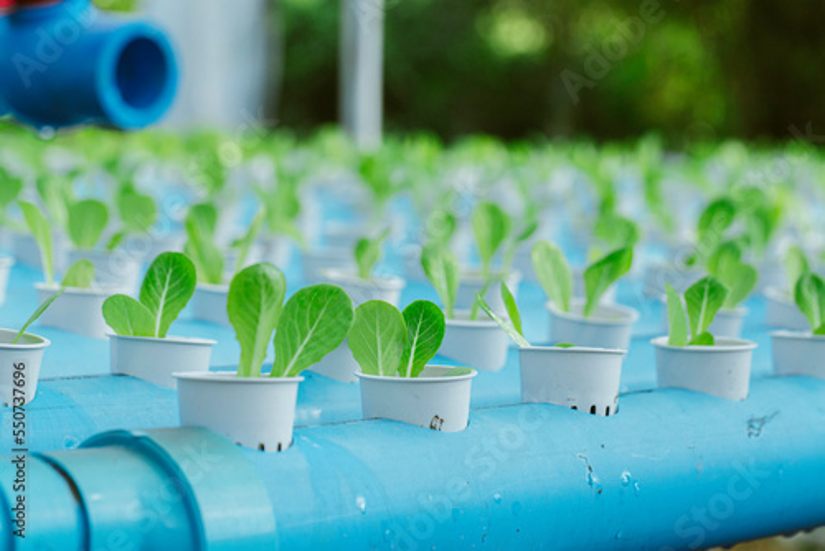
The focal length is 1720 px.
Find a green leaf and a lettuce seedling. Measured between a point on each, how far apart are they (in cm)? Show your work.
Green leaf: at (254, 312), depth ≈ 67.4 cm
Lettuce seedling: at (489, 240), depth ≈ 99.2 cm
Offset in the image plane ≈ 11.2 cm
Depth offset = 99.2 - 67.4 = 31.8 cm
Straight-line distance = sqrt(offset in the image plane^2 + depth offset^2) = sqrt(11.2^2 + 31.8^2) = 33.7 cm
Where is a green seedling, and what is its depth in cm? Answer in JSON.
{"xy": [396, 337], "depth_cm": 70.0}
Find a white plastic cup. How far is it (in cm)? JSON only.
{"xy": [241, 408], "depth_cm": 65.5}
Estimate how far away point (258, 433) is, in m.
0.66
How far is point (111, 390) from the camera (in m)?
0.72
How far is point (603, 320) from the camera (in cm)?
85.6
